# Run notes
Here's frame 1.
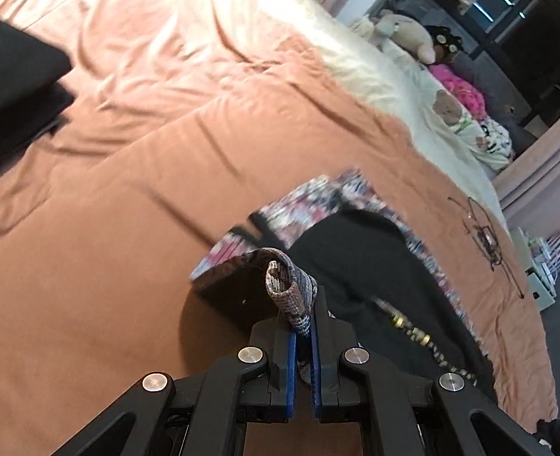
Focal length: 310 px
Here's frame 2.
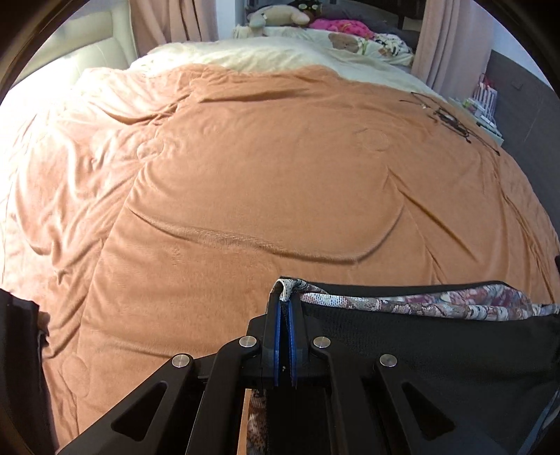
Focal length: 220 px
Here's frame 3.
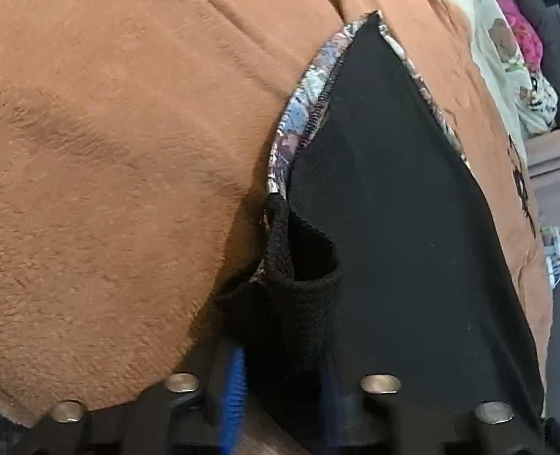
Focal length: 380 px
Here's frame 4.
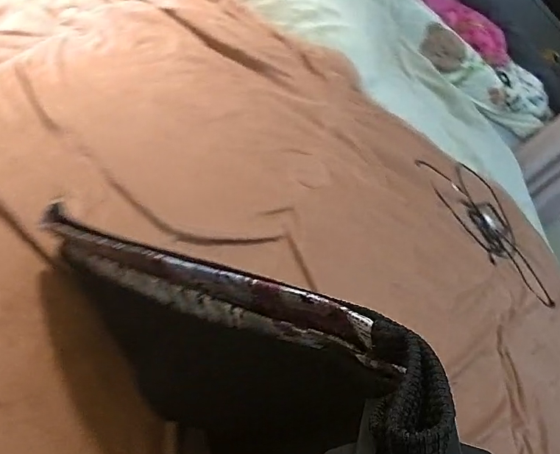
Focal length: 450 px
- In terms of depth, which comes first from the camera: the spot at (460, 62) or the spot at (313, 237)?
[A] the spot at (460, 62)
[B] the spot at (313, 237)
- [B]
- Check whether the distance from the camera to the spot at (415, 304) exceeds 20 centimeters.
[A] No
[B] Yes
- [B]
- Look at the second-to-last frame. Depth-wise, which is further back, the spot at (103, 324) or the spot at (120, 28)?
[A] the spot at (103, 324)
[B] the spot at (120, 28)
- [B]
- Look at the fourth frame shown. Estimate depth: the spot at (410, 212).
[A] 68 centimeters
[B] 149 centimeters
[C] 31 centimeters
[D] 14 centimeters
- [A]
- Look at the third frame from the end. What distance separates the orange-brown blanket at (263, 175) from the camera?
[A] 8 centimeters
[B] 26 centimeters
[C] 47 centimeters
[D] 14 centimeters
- [B]
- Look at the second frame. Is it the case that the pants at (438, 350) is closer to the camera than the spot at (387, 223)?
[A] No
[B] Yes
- [B]
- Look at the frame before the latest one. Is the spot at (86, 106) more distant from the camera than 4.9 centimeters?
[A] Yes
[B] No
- [A]
